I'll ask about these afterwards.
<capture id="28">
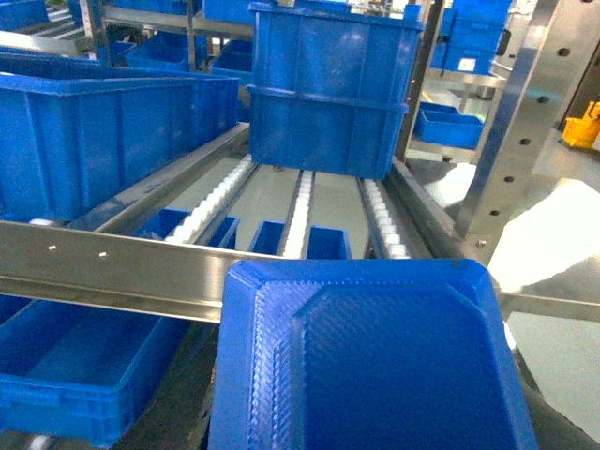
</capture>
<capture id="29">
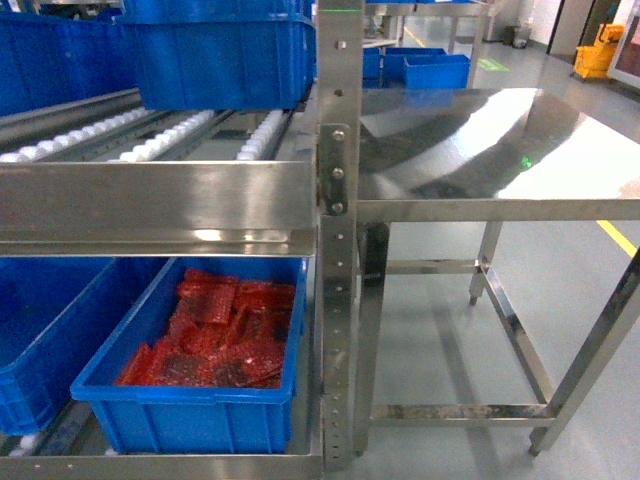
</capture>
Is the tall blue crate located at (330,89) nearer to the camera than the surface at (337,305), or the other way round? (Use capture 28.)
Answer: The surface at (337,305).
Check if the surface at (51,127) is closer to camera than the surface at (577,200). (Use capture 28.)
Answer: Yes.
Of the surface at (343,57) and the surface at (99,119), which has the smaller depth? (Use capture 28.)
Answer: The surface at (99,119).
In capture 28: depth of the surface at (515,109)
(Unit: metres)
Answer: 0.429 m.
